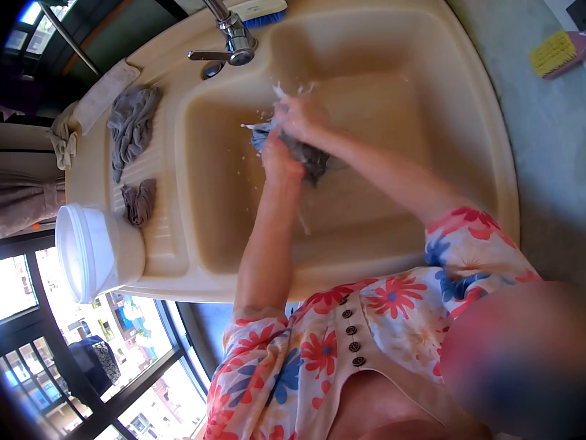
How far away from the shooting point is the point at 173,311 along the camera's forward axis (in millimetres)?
1341

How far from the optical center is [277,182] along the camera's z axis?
330 millimetres

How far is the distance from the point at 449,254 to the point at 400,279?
2.56 inches

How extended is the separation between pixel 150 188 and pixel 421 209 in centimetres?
48.8

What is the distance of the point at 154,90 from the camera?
1.259 ft

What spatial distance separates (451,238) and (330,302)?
17.6 centimetres

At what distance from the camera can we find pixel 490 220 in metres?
0.170

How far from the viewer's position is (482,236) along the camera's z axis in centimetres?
15.8

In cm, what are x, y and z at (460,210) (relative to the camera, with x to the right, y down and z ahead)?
(17.7, -0.9, 19.1)

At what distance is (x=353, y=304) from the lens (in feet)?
0.780

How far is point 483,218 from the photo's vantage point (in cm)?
17.5

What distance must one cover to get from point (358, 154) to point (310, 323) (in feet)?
0.750

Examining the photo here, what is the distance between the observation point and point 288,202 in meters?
0.334

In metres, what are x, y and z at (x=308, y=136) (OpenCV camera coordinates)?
(0.023, -0.128, 0.333)

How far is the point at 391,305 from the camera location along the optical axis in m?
0.204

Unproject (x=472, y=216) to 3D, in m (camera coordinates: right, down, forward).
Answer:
(0.187, -0.002, 0.181)
